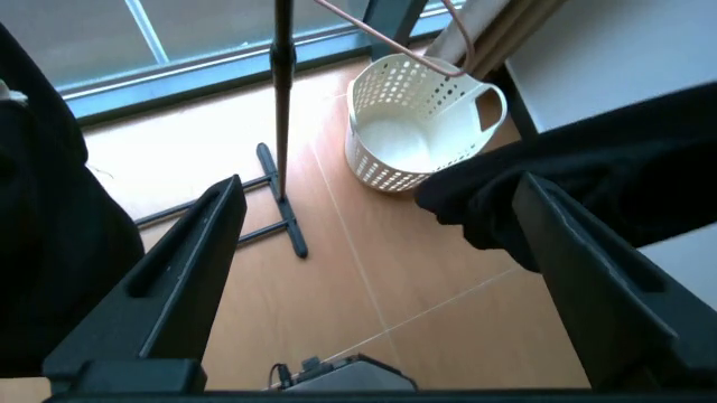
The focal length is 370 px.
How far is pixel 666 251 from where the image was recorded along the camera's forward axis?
108.3cm

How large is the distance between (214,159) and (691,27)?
1329mm

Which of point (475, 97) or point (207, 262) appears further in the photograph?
point (475, 97)

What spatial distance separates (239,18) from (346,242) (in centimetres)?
77.5

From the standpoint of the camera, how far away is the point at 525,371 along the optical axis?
1173 millimetres

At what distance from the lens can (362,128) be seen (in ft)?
4.25

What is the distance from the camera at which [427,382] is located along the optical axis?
1106 mm

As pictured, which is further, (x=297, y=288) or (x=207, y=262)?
(x=297, y=288)

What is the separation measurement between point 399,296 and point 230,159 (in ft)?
2.31

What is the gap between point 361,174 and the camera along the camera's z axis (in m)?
1.17

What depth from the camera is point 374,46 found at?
134.8 cm

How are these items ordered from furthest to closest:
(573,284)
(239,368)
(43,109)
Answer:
(239,368), (43,109), (573,284)

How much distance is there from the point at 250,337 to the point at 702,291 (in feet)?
4.19

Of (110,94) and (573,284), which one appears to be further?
(110,94)

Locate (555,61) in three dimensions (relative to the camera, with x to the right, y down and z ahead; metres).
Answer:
(0.665, -0.468, 1.203)

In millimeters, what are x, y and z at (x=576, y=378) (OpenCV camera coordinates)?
(739, 589, 1204)

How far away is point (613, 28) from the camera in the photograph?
3.326ft

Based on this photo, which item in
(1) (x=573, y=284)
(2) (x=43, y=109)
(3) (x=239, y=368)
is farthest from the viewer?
(3) (x=239, y=368)

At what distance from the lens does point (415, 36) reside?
4.669 feet

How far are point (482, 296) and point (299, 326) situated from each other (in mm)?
606

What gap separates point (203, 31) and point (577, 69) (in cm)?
117.8

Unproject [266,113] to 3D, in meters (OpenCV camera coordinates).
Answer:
(-0.307, -0.310, 1.281)

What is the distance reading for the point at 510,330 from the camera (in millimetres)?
1202
